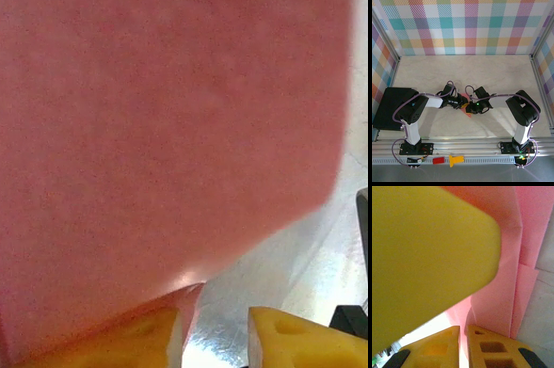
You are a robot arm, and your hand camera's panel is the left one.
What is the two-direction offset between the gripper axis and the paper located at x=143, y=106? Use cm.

left by 1.2; up by 5.1

